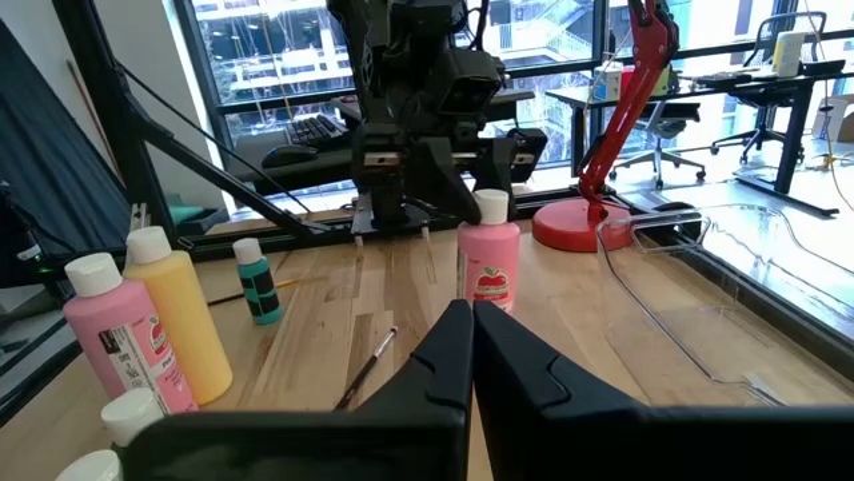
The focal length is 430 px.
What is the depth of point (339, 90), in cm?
336.4
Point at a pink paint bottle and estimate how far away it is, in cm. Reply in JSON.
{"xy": [487, 241], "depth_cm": 32.9}
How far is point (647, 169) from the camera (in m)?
3.474
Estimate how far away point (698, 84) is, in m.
2.347
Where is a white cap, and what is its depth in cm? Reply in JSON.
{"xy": [94, 274], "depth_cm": 29.5}
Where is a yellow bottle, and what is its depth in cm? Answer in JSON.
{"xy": [162, 267], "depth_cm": 34.6}
